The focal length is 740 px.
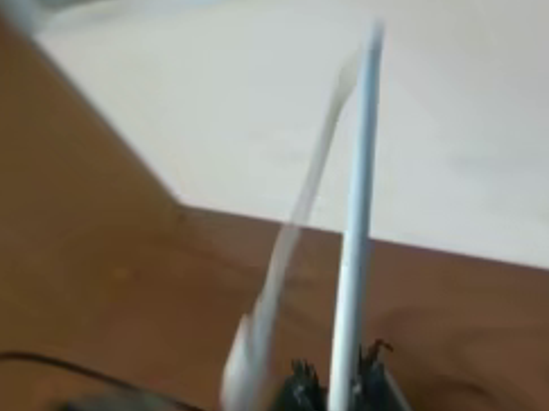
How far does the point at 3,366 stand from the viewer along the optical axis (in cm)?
107.2

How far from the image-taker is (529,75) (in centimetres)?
52.0

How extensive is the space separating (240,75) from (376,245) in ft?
0.85

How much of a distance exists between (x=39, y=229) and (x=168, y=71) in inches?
14.24

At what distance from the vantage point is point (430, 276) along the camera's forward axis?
2.561 ft

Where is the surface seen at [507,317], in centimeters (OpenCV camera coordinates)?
(22.1, 10.5, 69.0)

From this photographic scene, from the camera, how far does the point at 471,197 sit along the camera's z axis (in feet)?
2.25

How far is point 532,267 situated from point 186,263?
0.52m

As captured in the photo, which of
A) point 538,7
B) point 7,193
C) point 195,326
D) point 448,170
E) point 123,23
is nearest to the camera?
point 538,7

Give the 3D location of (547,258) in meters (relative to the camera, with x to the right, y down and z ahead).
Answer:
(0.261, 0.050, 0.690)

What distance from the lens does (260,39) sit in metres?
0.70

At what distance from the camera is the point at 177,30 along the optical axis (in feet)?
2.60

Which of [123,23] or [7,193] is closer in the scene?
[123,23]

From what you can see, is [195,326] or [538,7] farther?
[195,326]

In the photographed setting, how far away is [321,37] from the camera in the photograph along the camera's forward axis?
2.085ft

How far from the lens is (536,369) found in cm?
63.3

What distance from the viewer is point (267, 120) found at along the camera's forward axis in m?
0.81

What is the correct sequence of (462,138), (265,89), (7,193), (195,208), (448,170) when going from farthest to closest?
(195,208)
(7,193)
(265,89)
(448,170)
(462,138)

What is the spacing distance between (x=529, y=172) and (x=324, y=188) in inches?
11.72

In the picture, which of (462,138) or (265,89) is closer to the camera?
(462,138)

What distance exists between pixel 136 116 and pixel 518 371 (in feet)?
2.07

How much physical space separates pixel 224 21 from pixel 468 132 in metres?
0.26

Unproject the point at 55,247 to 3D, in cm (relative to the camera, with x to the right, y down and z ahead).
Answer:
(-32.1, 6.0, 110.6)
